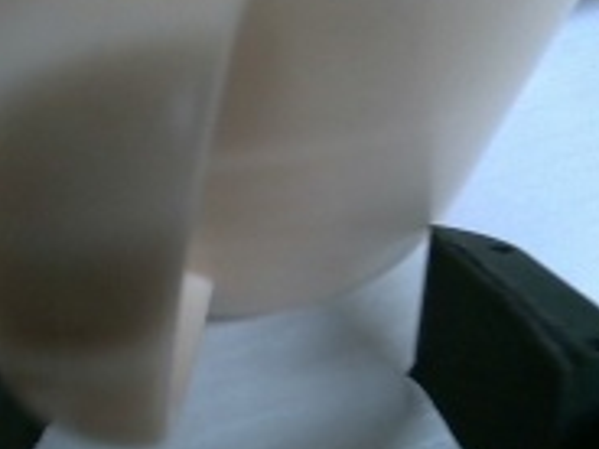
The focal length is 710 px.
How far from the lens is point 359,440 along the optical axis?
0.110 meters

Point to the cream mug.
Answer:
[258, 56]

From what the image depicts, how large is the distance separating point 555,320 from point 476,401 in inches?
0.62

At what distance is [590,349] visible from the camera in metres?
0.071

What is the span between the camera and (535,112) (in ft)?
0.485

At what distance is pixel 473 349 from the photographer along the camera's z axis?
3.38 inches

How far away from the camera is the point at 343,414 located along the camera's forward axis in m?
0.112

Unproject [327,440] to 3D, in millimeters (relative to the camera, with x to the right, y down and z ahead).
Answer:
(4, 33, 109)

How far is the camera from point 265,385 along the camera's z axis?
0.111 m

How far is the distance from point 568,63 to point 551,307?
0.303 ft

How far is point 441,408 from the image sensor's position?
9.6cm

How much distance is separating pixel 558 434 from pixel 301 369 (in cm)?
4.9

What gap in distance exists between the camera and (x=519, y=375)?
77 millimetres

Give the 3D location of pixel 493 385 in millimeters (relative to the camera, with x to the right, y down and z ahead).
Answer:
(21, 18, 82)
